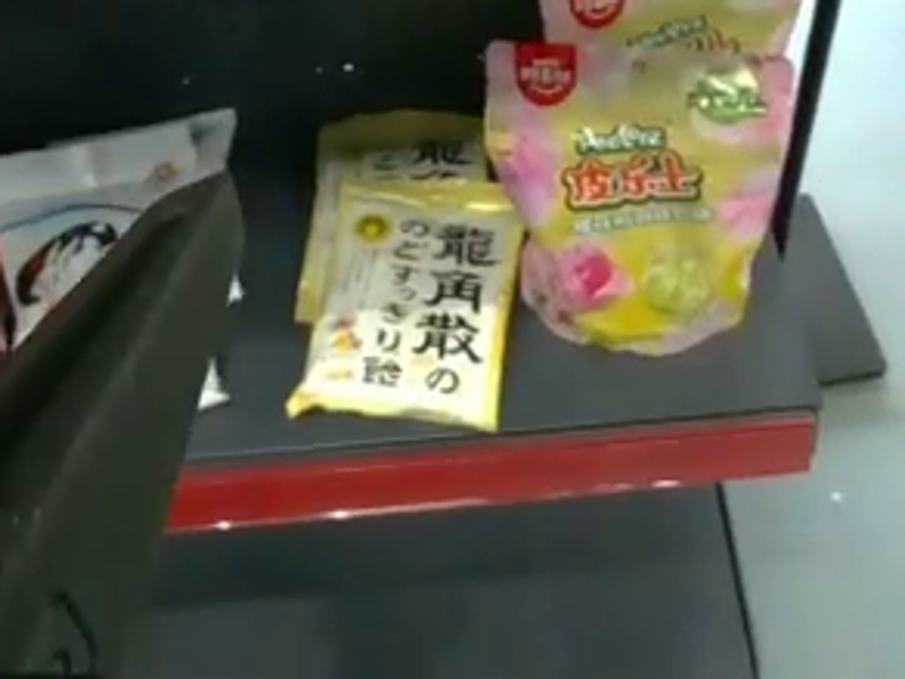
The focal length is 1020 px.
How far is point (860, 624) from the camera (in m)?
1.047
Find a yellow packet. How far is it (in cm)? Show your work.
Location: (410, 333)
Endpoints: (327, 291), (508, 316)
Span in the image = √((508 - 327)² + (316 - 291)²) = 183 px
Real span ≈ 12.0 cm
Distance = focal length · real span / span in the image = 1020 · 12.0 / 183 = 66.9 cm
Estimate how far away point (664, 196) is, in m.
0.587
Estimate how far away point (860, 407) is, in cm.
120.1
